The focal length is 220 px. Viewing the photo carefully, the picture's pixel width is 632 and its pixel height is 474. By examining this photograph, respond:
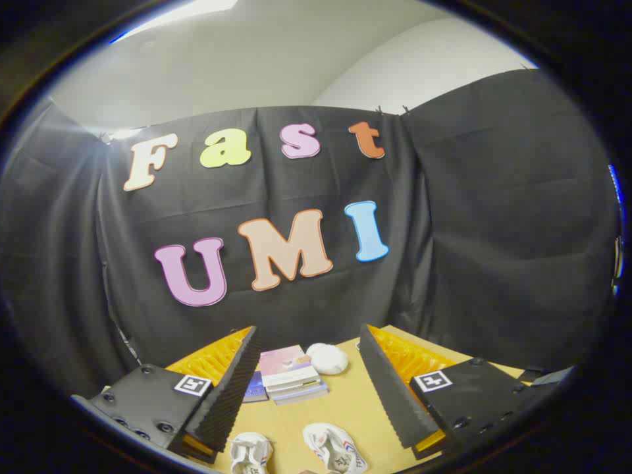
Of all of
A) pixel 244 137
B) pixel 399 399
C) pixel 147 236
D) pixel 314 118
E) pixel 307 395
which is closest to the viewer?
pixel 399 399

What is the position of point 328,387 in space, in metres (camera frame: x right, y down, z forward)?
(0.039, 0.520, 0.502)

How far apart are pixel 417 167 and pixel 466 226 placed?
1.545 feet

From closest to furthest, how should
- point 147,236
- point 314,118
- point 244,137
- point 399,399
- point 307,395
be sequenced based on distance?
point 399,399
point 307,395
point 147,236
point 244,137
point 314,118

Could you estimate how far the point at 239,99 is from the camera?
2.40 m

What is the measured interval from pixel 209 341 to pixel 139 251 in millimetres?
573

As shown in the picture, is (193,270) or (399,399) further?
(193,270)

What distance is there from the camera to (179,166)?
2.759ft

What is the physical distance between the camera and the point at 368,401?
0.40 meters

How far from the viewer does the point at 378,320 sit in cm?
94.0

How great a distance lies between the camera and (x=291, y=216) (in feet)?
3.12

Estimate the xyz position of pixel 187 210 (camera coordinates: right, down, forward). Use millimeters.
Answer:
(-564, -138, 832)

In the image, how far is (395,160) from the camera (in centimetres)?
108.3

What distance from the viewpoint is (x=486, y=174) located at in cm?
69.8

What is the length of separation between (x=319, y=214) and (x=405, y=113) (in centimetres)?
96.3

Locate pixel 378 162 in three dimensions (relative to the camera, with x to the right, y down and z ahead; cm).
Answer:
(34.6, -48.0, 110.7)

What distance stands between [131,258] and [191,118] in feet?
2.95

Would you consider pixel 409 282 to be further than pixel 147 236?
Yes

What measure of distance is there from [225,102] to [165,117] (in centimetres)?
93.8

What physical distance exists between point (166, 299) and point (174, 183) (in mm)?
612

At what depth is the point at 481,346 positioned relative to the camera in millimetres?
678

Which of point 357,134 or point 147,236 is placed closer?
point 147,236

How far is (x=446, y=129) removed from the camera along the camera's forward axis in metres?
0.84
